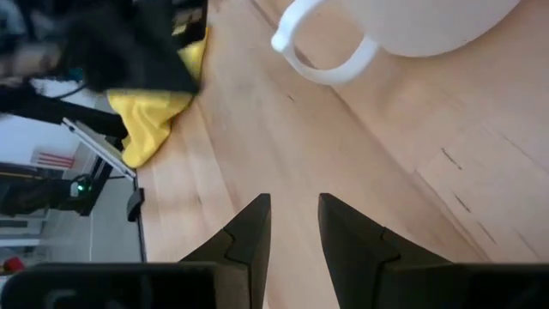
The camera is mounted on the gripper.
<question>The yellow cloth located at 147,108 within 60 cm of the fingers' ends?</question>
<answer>yep</answer>
